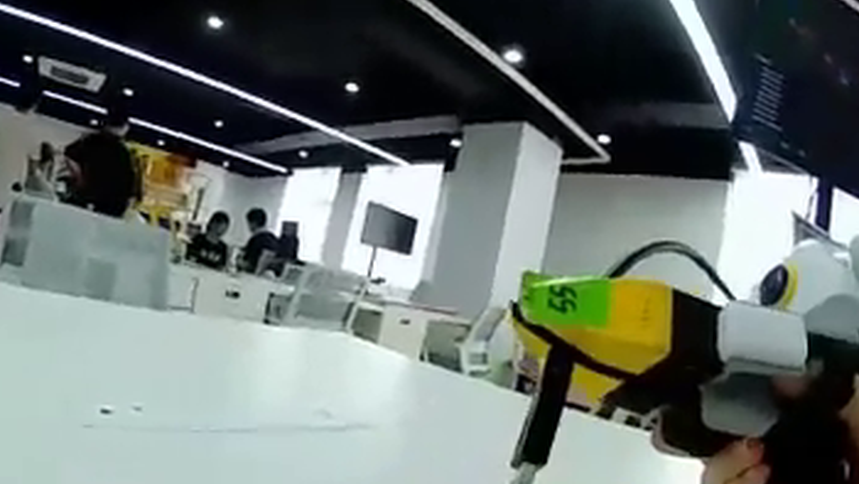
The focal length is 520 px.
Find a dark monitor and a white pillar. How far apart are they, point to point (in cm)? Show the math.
Dark monitor: pixel (843, 99), depth ≈ 66.0 cm
White pillar: pixel (499, 185), depth ≈ 446.8 cm
Offset in the image plane ≈ 55.9 cm
Depth offset = 446.8 - 66.0 = 380.8 cm
Distance = √(offset in the image plane² + depth offset²) = √(55.9² + 380.8²) = 384.9 cm
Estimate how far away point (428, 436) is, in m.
0.521
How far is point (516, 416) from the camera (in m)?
0.721
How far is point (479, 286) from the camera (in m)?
4.423
